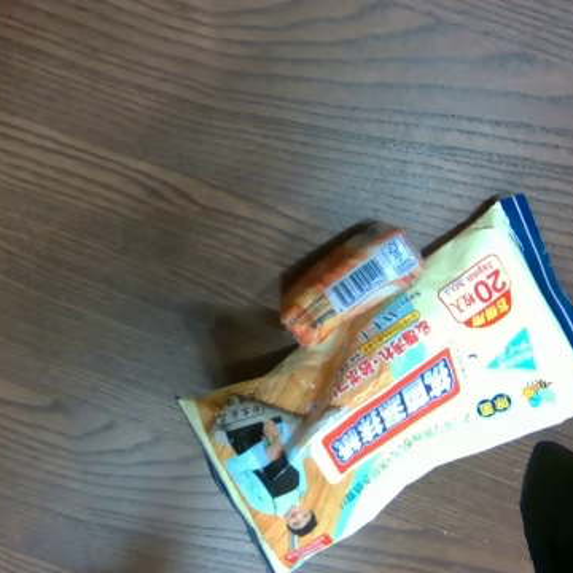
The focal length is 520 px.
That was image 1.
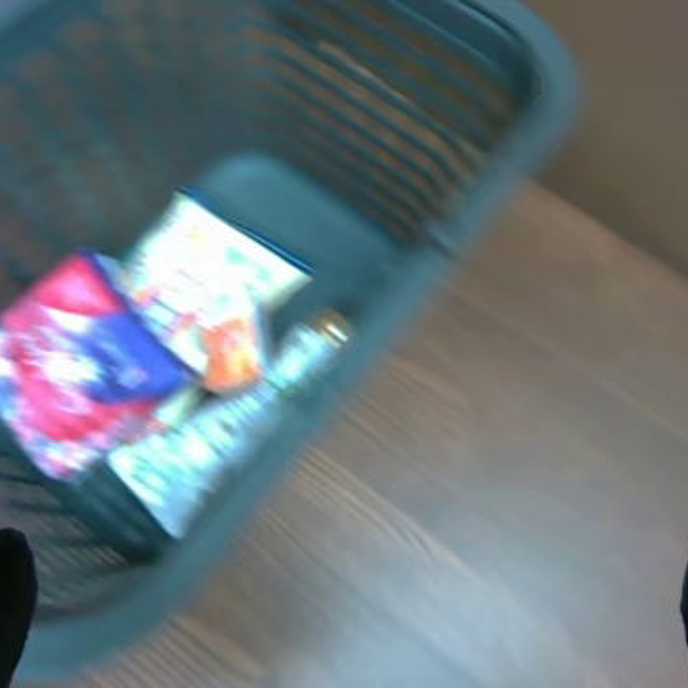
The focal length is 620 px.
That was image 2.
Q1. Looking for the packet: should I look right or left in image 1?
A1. Right.

